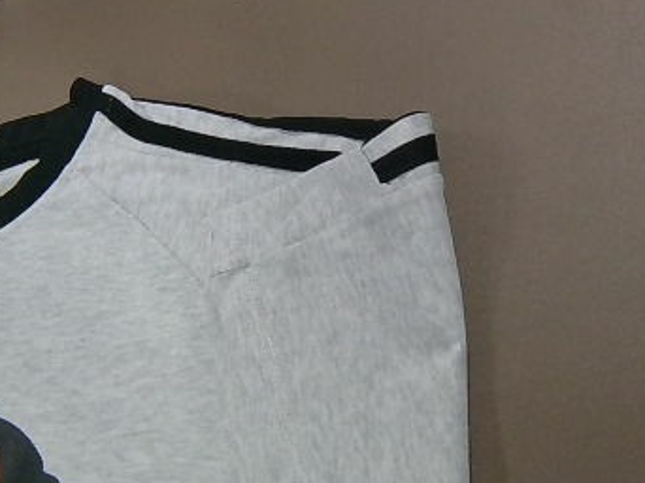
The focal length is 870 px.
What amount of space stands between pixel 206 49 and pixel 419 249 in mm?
182

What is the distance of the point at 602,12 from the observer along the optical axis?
15.65 inches

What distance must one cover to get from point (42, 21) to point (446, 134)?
26.7cm

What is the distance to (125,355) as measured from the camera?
0.418 m

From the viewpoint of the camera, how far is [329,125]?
1.404ft

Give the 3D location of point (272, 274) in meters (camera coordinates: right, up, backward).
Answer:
(-0.023, -0.015, -0.406)

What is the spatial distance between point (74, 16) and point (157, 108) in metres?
0.104

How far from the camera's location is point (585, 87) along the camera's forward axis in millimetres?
387

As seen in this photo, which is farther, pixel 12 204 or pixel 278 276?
pixel 12 204

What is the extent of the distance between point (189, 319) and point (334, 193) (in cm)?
9.1

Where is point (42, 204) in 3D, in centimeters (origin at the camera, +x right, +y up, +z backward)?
(-14.8, 1.9, -47.1)

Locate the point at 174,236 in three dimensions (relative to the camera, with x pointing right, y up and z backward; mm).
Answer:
(-73, 2, -434)

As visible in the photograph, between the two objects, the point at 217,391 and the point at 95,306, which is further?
the point at 95,306

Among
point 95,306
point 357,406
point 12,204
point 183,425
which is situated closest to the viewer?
point 357,406

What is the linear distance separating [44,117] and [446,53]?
22.8cm

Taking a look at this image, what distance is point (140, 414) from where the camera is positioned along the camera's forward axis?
403 millimetres

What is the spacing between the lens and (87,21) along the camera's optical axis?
516 mm

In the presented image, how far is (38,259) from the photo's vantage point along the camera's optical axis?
458mm

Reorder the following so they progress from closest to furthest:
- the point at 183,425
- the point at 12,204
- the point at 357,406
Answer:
the point at 357,406 → the point at 183,425 → the point at 12,204

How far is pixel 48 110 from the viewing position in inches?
19.68

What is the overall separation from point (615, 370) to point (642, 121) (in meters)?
0.111

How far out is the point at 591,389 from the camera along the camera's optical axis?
1.104 feet
